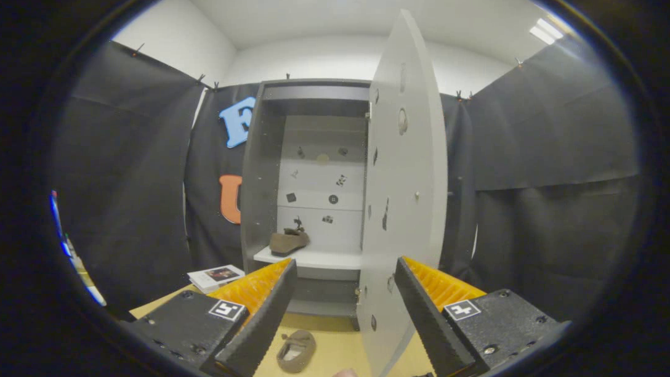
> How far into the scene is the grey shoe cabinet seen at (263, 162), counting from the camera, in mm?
Roughly 641 mm.
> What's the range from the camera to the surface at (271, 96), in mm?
Roughly 570 mm.
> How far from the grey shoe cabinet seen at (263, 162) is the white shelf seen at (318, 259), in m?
Roughly 0.396 m.
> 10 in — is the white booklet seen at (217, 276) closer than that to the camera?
No.
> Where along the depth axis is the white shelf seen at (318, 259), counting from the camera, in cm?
Roughly 58.0 cm.
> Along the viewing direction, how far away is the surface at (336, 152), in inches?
Roughly 32.0 in.
